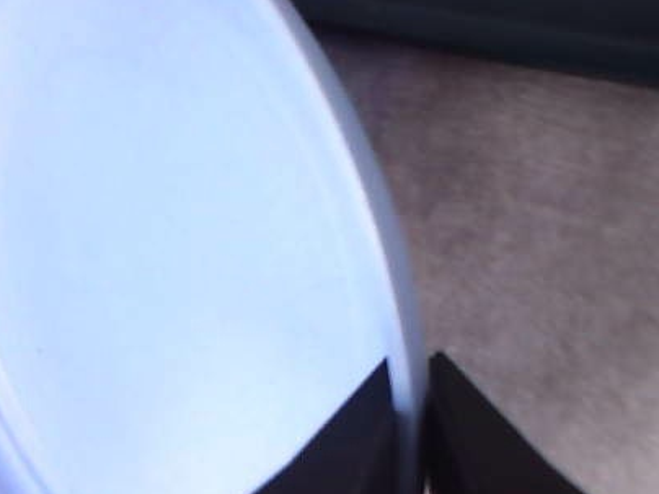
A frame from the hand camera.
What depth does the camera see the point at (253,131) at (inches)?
5.7 in.

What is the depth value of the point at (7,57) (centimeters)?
18.6 cm.

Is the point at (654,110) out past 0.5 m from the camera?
No.

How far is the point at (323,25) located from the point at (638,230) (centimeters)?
13.6 cm.

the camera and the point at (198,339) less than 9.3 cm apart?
No.

